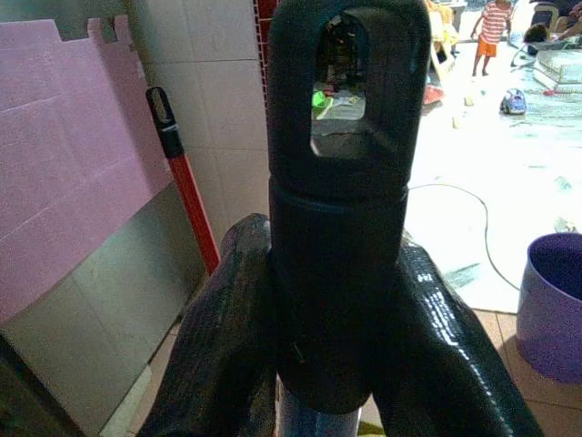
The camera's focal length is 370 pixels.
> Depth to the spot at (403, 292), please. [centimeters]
6.7 centimeters
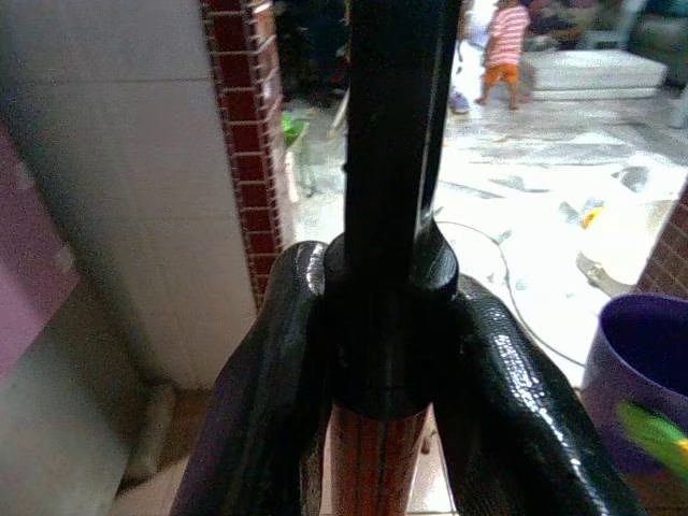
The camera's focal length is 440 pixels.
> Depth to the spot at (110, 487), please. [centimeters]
80.9 centimeters
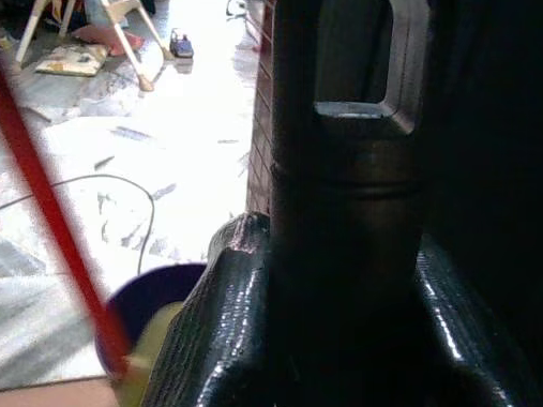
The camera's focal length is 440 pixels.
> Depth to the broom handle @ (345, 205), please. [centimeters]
5.9 centimeters
